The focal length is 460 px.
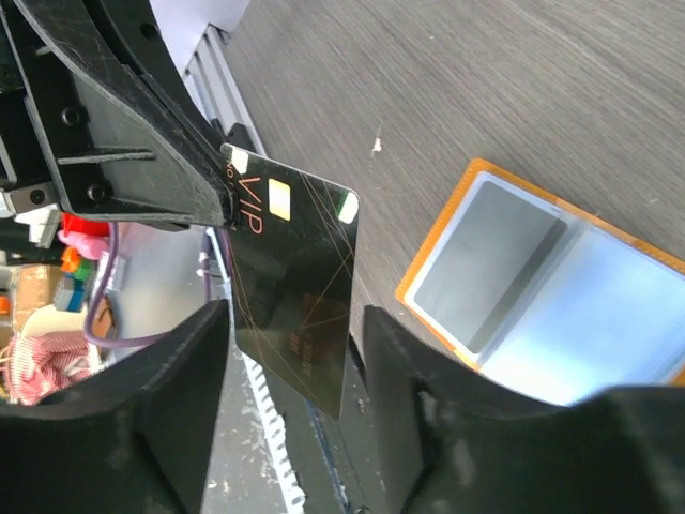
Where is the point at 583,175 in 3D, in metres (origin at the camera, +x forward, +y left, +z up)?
(0.247, -0.122, 0.042)

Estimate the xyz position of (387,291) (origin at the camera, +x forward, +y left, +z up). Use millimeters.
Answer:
(330, -31, -24)

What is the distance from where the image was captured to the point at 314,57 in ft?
1.422

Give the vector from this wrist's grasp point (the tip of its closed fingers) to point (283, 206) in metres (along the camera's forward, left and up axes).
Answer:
(-0.017, 0.001, 0.032)

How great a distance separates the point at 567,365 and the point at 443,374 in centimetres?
16.8

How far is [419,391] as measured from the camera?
79 mm

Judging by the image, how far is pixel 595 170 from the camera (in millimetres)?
243

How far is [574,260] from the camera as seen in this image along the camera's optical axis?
0.233 metres

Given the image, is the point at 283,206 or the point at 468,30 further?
the point at 468,30

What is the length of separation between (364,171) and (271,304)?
9.14 inches

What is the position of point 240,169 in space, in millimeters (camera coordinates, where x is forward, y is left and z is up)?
(138, 31, 26)

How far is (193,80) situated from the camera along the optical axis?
2.095 ft

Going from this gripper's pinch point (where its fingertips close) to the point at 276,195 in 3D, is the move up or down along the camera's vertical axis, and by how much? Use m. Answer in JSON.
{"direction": "up", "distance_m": 0.035}

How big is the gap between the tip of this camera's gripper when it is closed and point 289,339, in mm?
10

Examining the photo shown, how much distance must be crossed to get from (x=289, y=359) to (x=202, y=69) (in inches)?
22.66

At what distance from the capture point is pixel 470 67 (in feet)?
1.002

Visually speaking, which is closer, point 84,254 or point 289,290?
point 289,290

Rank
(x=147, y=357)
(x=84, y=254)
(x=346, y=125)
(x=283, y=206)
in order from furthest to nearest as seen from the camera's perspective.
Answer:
(x=84, y=254)
(x=346, y=125)
(x=283, y=206)
(x=147, y=357)

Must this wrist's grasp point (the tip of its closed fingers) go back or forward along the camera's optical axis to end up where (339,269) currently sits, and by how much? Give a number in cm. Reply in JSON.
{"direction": "back", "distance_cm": 2.1}

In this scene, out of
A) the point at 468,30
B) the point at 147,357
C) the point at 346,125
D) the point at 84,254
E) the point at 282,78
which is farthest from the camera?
the point at 84,254

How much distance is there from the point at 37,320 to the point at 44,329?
1.45 inches

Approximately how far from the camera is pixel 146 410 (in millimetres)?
68

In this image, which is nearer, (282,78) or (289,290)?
(289,290)

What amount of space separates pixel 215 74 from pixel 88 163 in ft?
1.517

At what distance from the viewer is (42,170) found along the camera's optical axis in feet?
0.579

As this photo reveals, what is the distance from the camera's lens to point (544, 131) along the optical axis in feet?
0.870
